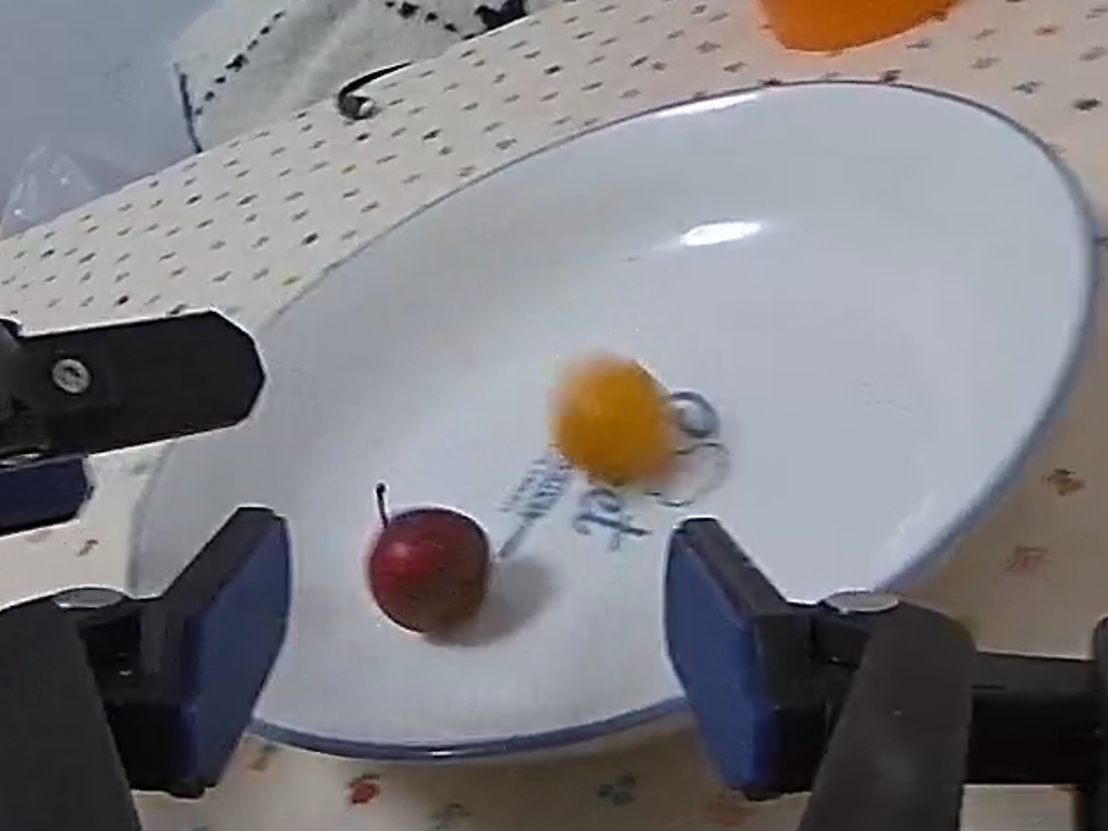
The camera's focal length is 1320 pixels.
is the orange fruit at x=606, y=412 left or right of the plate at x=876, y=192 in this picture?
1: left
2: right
1
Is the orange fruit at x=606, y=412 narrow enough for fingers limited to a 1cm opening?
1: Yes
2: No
2
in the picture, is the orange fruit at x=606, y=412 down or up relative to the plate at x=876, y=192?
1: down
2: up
1
